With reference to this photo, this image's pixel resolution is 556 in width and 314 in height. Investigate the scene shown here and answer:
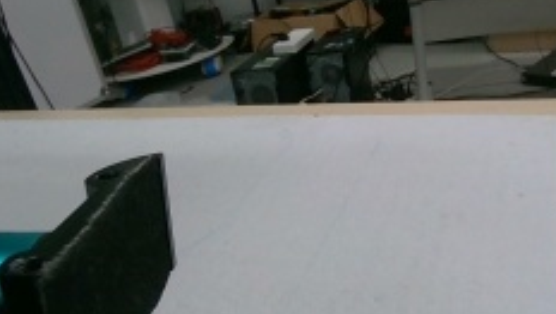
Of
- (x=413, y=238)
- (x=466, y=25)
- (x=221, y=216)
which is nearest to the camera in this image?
(x=413, y=238)

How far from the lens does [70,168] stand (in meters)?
0.46

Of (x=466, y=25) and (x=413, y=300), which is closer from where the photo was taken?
(x=413, y=300)

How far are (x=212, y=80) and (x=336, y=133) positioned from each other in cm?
257.5

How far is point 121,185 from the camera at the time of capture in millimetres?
86

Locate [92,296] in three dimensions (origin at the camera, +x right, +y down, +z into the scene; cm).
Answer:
(-2.6, 1.9, 7.5)

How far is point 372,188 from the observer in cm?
32.3

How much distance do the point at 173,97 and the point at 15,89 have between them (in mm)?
1429

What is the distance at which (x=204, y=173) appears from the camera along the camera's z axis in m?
0.39

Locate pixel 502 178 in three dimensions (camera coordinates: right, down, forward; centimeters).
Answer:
(13.4, 1.3, 30.0)

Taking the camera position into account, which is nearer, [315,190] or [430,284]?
[430,284]

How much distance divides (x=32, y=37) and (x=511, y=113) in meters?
2.48

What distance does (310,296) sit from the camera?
247mm

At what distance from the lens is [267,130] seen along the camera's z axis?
441mm

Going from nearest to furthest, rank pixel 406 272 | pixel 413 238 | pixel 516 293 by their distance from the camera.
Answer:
1. pixel 516 293
2. pixel 406 272
3. pixel 413 238

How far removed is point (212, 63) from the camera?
9.902 feet

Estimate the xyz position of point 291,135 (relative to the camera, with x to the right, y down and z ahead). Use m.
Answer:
(0.012, -0.017, 0.424)

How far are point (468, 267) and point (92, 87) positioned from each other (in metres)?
2.75

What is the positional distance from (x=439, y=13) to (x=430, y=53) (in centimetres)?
88.9

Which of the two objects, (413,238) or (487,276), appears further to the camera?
(413,238)

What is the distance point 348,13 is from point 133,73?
47.57 inches

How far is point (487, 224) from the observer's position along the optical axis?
0.869 feet

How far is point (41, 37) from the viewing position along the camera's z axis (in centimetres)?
249.3
